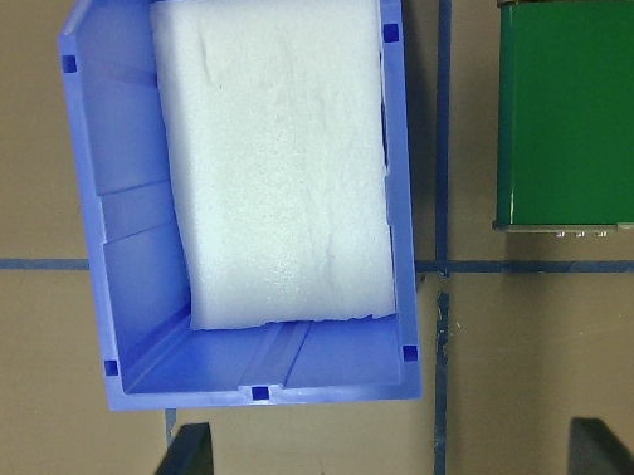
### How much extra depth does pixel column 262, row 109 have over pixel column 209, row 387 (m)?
0.061 m

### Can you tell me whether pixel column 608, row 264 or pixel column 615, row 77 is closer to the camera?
pixel column 615, row 77

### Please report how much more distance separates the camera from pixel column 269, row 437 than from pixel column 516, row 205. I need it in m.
0.130 m

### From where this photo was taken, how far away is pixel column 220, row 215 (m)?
0.461 m

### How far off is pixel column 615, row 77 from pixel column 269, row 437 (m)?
0.402 m

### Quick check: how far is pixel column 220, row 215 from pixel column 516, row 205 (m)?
0.222 m

